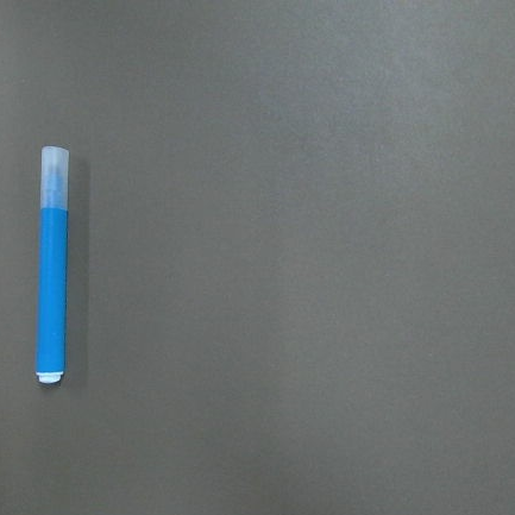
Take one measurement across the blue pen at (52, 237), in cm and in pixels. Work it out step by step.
Physical size ≈ 13.4 cm
Opposite edges: (50, 382), (54, 147)
Size in the image = √((54 − 50)² + (382 − 147)²) = 235 px
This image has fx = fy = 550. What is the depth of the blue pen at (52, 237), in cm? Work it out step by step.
Depth = focal length × physical size ÷ size in the image = 550 × 13.4 ÷ 235 = 31.4 cm
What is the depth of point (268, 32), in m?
0.314
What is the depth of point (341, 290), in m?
0.300
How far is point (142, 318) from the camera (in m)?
0.313
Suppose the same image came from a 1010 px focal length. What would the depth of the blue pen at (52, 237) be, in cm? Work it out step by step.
Depth = focal length × physical size ÷ size in the image = 1010 × 13.4 ÷ 235 = 57.6 cm
